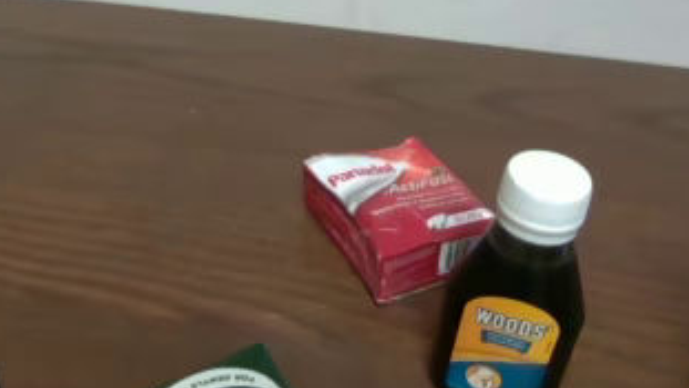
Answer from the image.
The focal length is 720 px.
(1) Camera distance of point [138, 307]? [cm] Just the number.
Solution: 33.3
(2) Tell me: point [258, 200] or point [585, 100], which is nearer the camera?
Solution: point [258, 200]
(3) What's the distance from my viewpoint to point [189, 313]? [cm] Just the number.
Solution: 33.2
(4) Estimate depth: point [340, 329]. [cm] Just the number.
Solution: 33.2
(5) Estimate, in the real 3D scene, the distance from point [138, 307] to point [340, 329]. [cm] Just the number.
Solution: 9.3
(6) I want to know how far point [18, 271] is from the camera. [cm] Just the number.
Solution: 34.6
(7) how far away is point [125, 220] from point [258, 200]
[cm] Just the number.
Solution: 7.2
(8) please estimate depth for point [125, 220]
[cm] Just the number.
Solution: 38.3
